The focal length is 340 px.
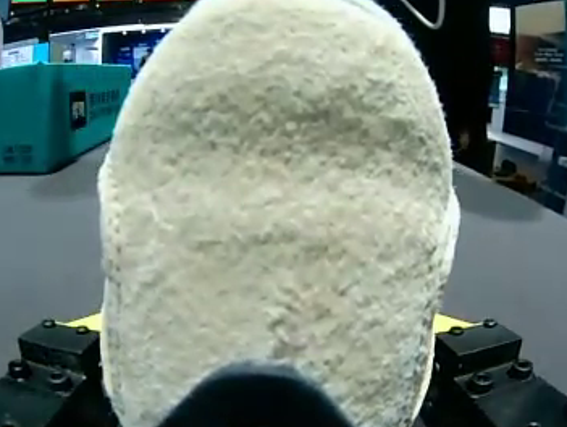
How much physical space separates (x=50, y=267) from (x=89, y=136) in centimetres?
36.8

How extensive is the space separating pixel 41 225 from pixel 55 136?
200 mm

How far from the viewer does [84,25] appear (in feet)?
13.243

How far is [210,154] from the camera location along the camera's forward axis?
52 millimetres

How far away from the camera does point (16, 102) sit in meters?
0.310

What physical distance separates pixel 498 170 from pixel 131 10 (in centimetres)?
559.1

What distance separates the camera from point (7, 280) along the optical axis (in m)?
0.155

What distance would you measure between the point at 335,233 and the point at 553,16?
457.5cm

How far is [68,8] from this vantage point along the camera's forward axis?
383.2 cm

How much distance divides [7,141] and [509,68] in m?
4.968

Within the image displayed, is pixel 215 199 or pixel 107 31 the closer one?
pixel 215 199

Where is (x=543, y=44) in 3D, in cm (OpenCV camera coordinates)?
(315.4, -194.9, 284.4)

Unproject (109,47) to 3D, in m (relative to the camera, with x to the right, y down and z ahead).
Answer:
(-2.692, -2.478, 4.294)

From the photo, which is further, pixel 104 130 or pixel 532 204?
pixel 104 130

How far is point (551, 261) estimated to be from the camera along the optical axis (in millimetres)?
208

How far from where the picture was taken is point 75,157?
0.430 metres

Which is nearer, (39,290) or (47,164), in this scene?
(39,290)

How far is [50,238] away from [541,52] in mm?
4668

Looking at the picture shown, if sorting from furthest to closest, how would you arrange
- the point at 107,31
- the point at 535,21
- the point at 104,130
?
the point at 107,31 > the point at 535,21 > the point at 104,130

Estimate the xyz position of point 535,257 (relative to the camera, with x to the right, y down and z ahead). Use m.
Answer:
(0.197, 0.039, 0.214)

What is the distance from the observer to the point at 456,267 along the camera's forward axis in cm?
20.7

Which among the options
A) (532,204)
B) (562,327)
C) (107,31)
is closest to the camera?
(562,327)

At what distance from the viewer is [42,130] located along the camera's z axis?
1.102 ft
